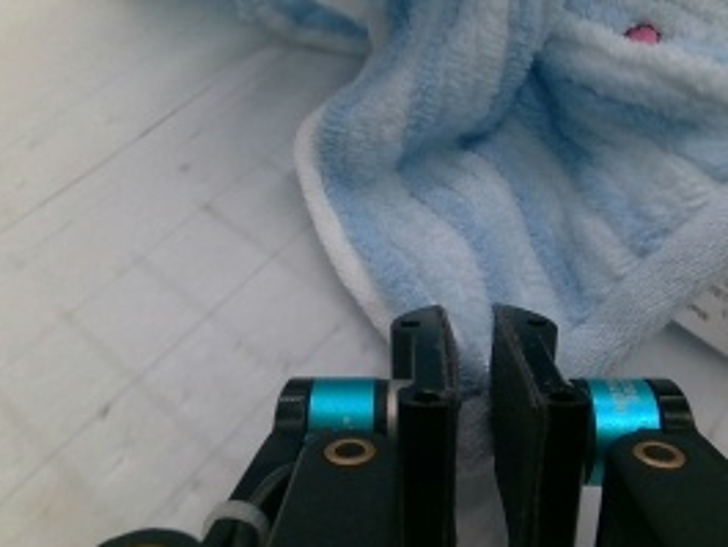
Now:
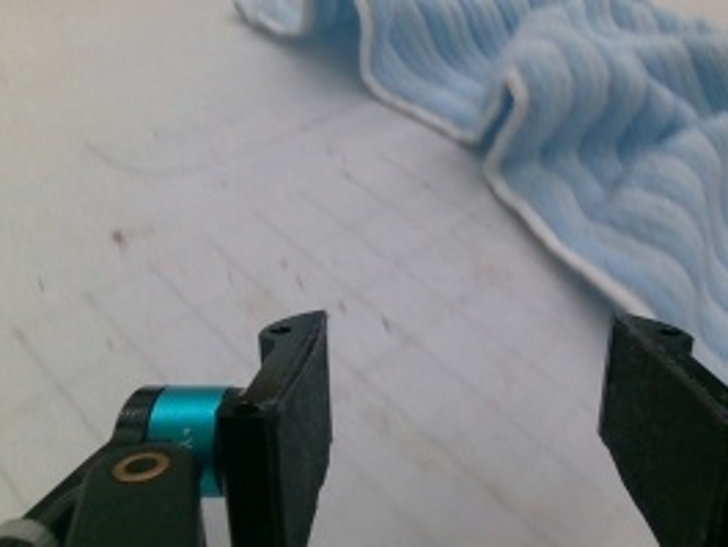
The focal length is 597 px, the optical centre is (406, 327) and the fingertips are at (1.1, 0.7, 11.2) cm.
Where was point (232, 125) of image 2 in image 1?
[37, 149]
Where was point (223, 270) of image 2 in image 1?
[7, 444]
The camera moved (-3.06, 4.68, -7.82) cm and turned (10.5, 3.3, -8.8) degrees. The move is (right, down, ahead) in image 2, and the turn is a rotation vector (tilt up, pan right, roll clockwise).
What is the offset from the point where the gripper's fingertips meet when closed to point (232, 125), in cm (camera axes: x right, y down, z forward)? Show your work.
Match in image 1: (37, 149)
Lens distortion: small
Without the rotation = (37, 149) rotated by (-10.5, -3.3, 8.8) degrees = (30, 203)
Shift in x = 30 - 232 = -202 px
Pixels from centre = 30 - 406 = -376 px
Depth = (focal length * move right - pixels from centre * move ahead) / shift = (597 * (-3.06) - (-376) * (-7.82)) / (-202) = (-1826.82 - 2940.32) / (-202) = -4767.14 / (-202) = 23.6 cm
Right of the camera = (x - centre x) * depth / focal length = (232 - 406) * 23.6 / 597 = -6.9 cm
Down from the camera = (y - centre y) * depth / focal length = (125 - 327) * 23.6 / 597 = -8.0 cm
From the fingertips = (right, down, depth) - fingertips = (-6.9, -8.0, 23.6) - (1.1, 0.7, 11.2) = (-8.0, -8.7, 12.4) cm
Between the fingers? no
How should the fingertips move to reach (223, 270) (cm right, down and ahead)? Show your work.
Match in image 1: (7, 444)
Lens distortion: small
Without the rotation = (7, 444) rotated by (-10.5, -3.3, 8.8) degrees = (-89, 498)
Shift in x = -89 - 223 = -312 px
Pixels from centre = -89 - 406 = -495 px
Depth = (focal length * move right - pixels from centre * move ahead) / shift = (597 * (-3.06) - (-495) * (-7.82)) / (-312) = (-1826.82 - 3870.9) / (-312) = -5697.72 / (-312) = 18.3 cm
Right of the camera = (x - centre x) * depth / focal length = (223 - 406) * 18.3 / 597 = -5.6 cm
Down from the camera = (y - centre y) * depth / focal length = (270 - 327) * 18.3 / 597 = -1.7 cm
From the fingertips = (right, down, depth) - fingertips = (-5.6, -1.7, 18.3) - (1.1, 0.7, 11.2) = (-6.7, -2.4, 7.1) cm
Between the fingers? no
